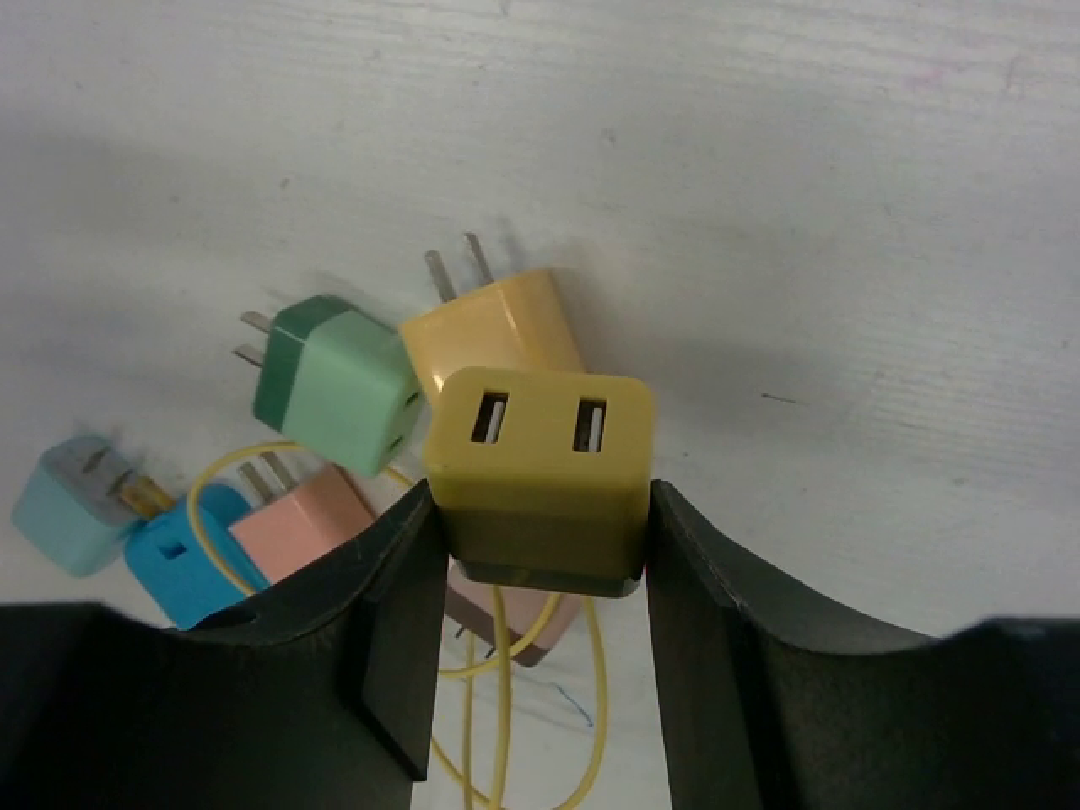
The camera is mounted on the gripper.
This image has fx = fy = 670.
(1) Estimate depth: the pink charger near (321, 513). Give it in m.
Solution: 0.220 m
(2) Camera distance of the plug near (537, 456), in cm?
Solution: 11.2 cm
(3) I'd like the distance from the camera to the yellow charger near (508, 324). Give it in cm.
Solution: 16.9 cm
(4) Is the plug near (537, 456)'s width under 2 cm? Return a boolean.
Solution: False
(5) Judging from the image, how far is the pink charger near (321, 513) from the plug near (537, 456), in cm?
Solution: 13.3 cm
